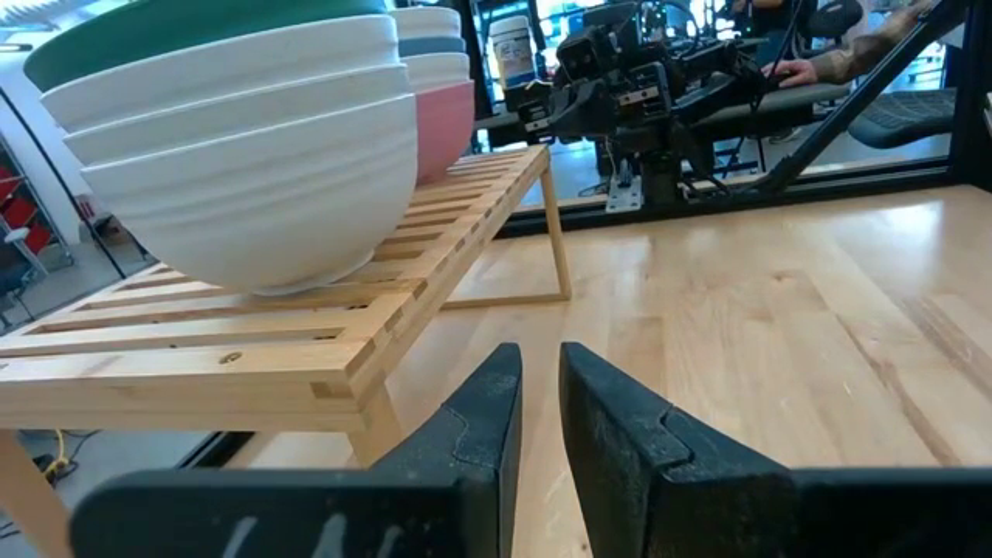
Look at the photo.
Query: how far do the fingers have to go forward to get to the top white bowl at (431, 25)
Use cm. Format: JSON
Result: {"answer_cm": 33.2}
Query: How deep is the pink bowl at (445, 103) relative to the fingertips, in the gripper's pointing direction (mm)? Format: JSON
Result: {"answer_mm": 331}
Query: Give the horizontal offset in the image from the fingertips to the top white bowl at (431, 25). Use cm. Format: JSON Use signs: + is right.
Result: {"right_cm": -6.4}
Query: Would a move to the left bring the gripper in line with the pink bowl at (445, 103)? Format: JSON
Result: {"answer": true}
